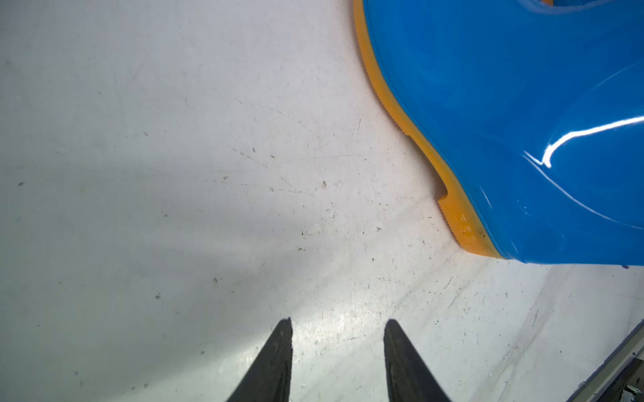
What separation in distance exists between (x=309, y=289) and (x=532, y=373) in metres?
0.27

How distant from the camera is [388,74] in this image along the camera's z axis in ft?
0.47

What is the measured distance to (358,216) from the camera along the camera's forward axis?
0.499 ft

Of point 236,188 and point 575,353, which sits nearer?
point 236,188

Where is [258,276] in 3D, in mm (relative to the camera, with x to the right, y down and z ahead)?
(-38, 39, 124)

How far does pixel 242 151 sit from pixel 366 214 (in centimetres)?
8.7

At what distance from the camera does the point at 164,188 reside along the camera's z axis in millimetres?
107

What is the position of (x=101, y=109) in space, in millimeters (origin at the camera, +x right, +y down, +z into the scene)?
(-99, -38, 98)

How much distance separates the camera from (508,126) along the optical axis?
130 mm

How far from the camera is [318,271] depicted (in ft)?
0.46

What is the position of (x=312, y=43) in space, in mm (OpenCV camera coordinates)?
(-10, -94, 143)

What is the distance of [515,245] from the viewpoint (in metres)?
0.15

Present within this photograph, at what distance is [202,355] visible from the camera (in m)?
0.11

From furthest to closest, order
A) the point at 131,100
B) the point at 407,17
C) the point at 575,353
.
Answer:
the point at 575,353 > the point at 407,17 > the point at 131,100

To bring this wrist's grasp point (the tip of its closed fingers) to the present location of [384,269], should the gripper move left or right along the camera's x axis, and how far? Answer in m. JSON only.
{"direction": "right", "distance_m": 0.040}

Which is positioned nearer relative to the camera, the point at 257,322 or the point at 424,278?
the point at 257,322

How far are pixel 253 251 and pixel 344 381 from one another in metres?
0.10

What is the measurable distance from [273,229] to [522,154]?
0.15 metres

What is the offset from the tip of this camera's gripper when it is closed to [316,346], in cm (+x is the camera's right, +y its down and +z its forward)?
(-0.7, 3.1, 4.0)

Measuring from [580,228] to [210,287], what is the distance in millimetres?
212

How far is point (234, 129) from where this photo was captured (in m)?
0.12

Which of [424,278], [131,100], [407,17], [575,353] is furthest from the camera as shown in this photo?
[575,353]

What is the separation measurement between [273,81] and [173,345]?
138 millimetres

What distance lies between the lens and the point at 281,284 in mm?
129

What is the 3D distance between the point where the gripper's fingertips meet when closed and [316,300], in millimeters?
43

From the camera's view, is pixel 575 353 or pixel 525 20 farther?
pixel 575 353

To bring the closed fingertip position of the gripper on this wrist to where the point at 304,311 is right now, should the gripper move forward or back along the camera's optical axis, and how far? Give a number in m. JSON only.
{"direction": "forward", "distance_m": 0.038}
